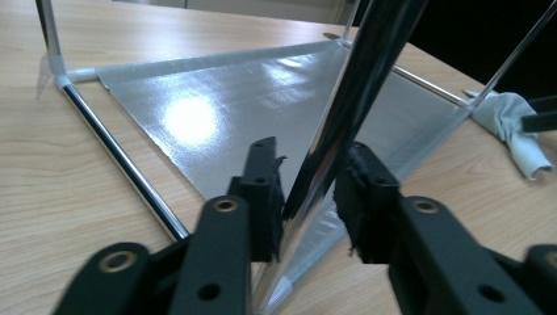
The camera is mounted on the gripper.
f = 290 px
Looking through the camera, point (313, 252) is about 7.4 inches away.
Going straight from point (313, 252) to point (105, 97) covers 8.9 inches.
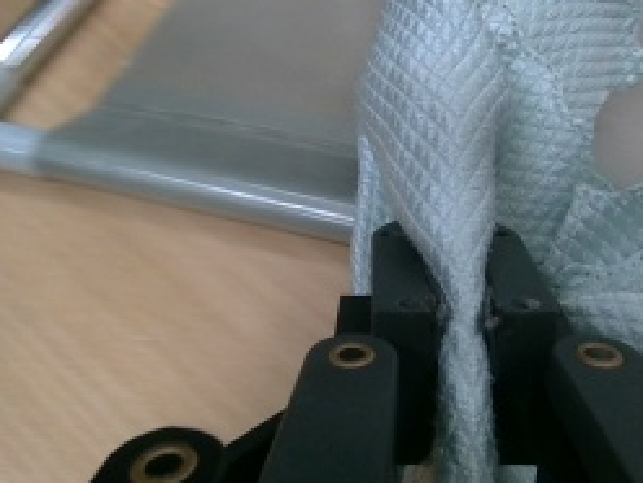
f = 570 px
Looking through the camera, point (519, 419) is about 3.0 inches away.
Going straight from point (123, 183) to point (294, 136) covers 1.6 inches.
